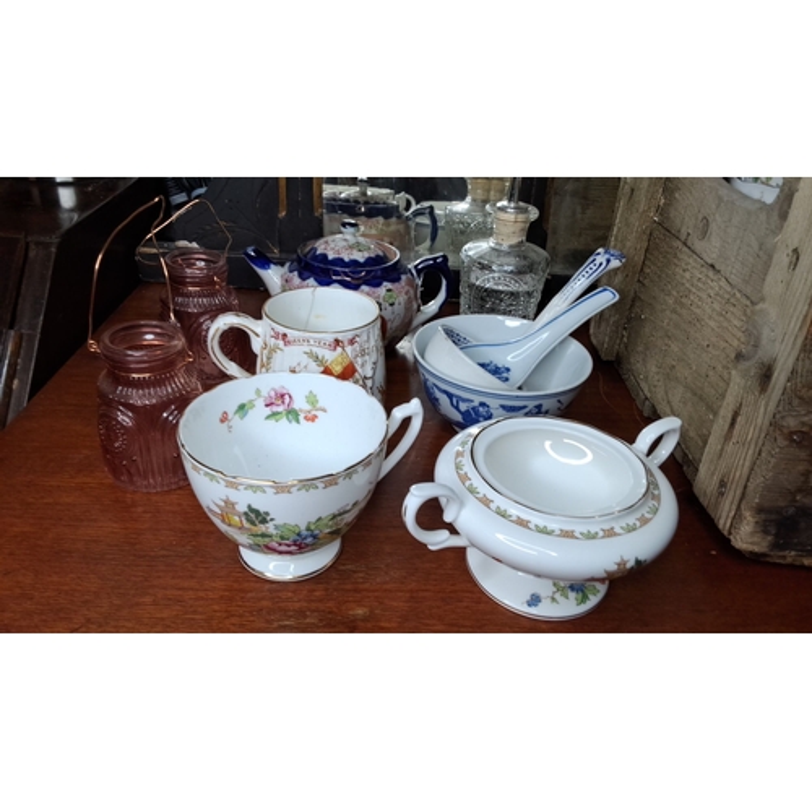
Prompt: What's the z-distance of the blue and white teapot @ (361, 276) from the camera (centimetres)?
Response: 81.6 cm.

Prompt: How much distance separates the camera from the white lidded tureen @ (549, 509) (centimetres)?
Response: 64.7 cm.

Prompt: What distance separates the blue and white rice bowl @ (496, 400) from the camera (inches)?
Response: 29.1 in.

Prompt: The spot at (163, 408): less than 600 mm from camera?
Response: No.

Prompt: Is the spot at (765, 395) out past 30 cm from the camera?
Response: Yes.

